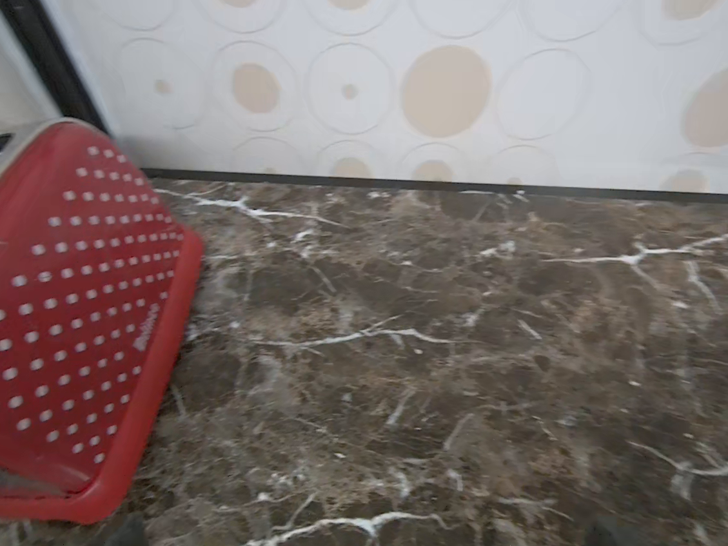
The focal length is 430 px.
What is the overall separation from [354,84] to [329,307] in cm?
24.5

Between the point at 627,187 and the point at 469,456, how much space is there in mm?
437

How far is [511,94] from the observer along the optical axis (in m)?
0.513

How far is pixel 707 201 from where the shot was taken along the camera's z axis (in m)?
0.555

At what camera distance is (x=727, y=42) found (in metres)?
0.459

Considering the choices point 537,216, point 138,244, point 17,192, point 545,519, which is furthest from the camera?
point 537,216

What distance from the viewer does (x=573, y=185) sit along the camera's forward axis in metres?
0.600

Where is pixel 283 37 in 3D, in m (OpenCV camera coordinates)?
(-0.086, -0.235, 0.475)

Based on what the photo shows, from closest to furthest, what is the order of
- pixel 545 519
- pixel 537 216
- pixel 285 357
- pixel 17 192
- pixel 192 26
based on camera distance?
pixel 17 192 → pixel 545 519 → pixel 285 357 → pixel 192 26 → pixel 537 216

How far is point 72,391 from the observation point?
0.298 meters

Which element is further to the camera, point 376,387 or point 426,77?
point 426,77

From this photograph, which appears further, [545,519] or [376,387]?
[376,387]

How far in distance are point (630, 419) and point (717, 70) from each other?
372mm

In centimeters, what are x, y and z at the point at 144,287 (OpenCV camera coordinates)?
(-19.3, 1.3, 38.0)

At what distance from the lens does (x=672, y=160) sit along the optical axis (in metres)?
0.567

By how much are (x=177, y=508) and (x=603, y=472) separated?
0.356 metres

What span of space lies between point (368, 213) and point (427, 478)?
0.968 feet

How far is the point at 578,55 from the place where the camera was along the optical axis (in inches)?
18.77

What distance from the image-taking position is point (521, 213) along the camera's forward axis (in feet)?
1.762

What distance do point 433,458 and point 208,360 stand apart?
9.01 inches

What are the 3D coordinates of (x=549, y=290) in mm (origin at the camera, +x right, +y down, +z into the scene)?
(202, 19, 471)

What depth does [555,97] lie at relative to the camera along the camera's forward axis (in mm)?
514

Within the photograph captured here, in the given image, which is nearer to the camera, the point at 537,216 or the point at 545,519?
the point at 545,519
